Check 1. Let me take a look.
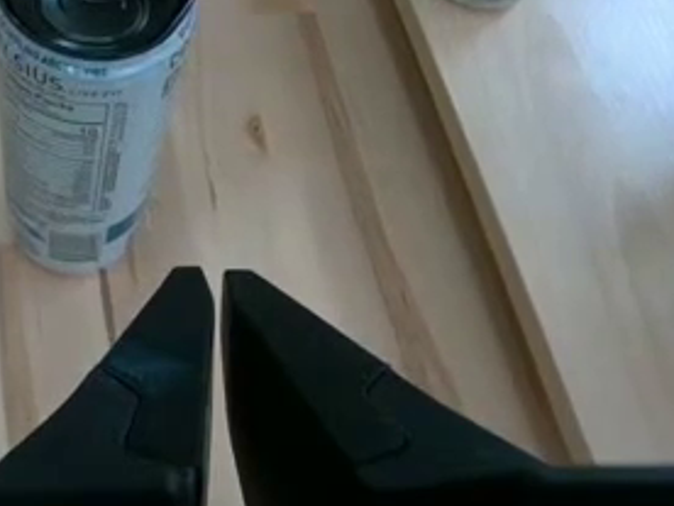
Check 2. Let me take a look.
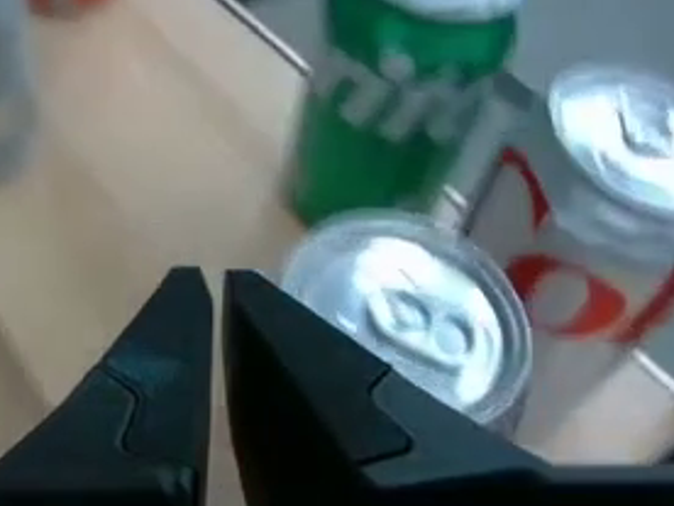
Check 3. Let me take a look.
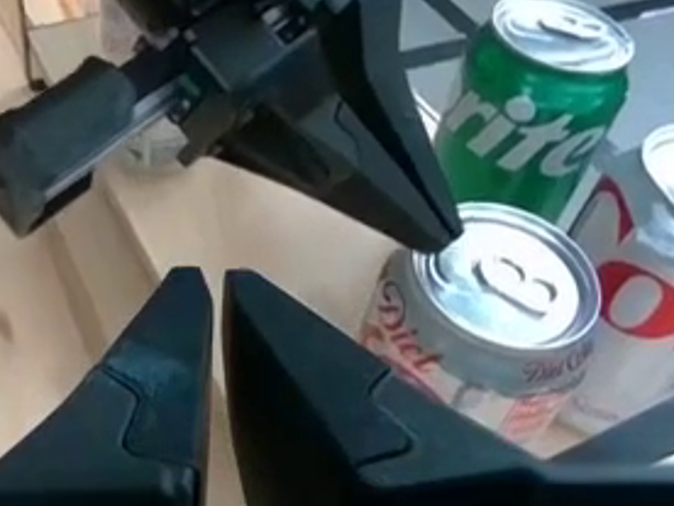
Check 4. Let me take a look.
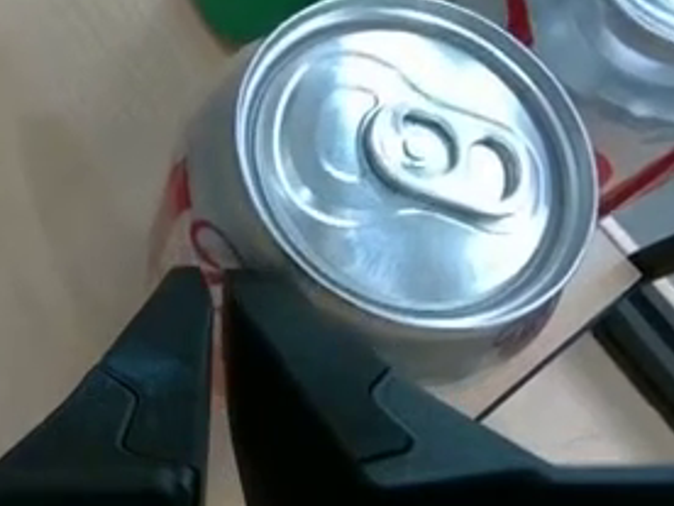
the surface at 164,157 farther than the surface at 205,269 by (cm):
11.2
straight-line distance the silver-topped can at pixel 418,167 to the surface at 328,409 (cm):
5.8
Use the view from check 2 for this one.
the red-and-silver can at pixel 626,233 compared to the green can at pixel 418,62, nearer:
red-and-silver can
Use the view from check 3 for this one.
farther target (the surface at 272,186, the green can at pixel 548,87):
surface at 272,186
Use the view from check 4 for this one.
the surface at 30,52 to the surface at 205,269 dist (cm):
14.9
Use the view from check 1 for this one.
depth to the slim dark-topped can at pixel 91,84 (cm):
19.5
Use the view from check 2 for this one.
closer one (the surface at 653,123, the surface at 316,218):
surface at 653,123
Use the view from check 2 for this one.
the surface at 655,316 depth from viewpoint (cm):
24.4
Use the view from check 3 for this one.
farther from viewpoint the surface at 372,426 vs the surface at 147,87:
surface at 147,87
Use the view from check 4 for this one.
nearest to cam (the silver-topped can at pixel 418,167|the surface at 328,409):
surface at 328,409
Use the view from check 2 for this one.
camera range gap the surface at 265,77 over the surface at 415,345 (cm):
22.1
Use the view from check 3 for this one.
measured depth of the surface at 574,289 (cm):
25.4
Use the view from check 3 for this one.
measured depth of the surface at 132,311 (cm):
41.4
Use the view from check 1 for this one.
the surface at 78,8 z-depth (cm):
19.1
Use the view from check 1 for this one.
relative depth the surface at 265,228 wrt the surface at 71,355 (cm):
5.0
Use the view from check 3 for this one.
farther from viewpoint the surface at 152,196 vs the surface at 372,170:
surface at 152,196
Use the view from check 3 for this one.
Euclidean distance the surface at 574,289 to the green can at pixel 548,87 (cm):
10.5
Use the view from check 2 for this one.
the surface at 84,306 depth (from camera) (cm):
30.3
